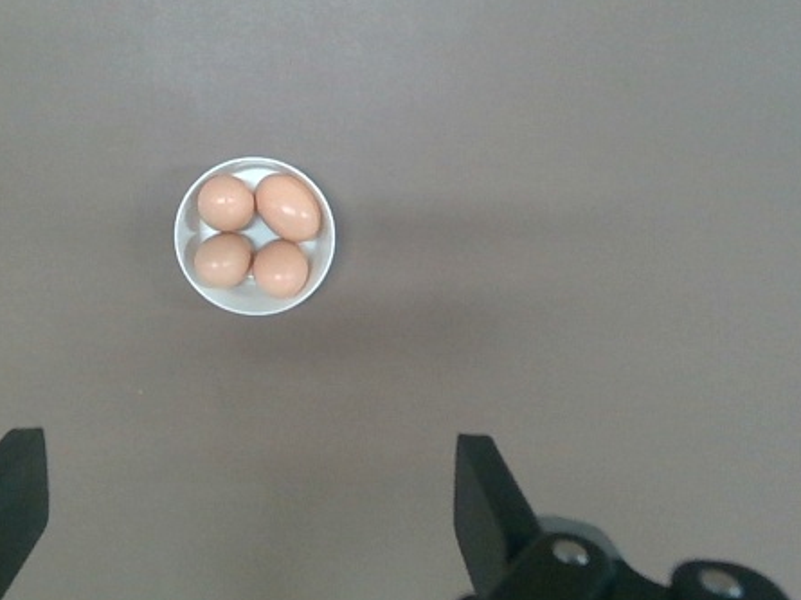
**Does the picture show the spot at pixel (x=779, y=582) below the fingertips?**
Yes.

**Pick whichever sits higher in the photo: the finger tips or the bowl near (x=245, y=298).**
The bowl near (x=245, y=298).

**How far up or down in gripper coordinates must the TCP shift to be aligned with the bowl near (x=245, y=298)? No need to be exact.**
Down by 6 centimeters.

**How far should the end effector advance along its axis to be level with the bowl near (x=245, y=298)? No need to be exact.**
36 centimeters.

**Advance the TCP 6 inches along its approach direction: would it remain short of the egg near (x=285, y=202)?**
Yes.

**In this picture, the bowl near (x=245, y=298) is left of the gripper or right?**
Left.

